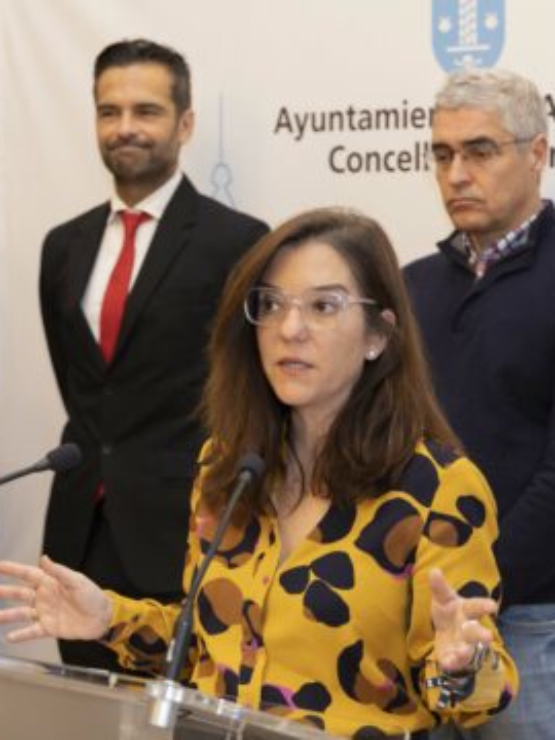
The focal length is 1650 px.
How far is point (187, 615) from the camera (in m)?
1.796
